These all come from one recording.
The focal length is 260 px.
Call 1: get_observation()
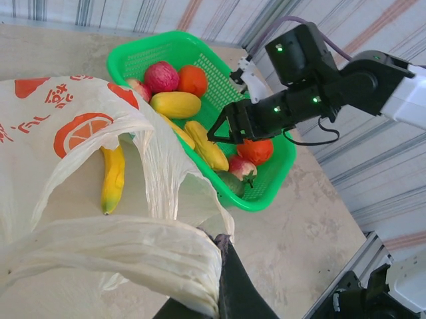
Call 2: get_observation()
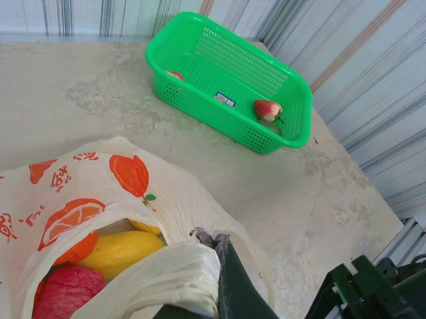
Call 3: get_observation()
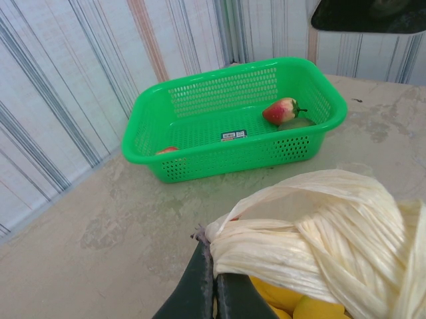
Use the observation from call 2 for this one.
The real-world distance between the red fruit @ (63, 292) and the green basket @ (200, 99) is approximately 36.9 centimetres.
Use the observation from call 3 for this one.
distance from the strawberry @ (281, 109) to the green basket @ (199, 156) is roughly 20.1 centimetres
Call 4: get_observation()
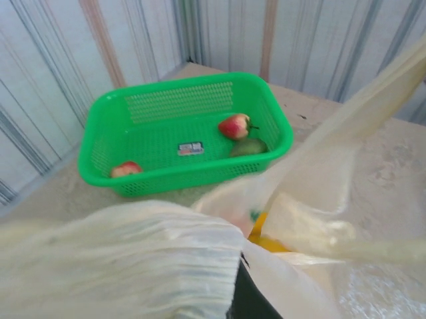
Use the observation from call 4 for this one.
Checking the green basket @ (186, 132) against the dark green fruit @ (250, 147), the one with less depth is the dark green fruit.
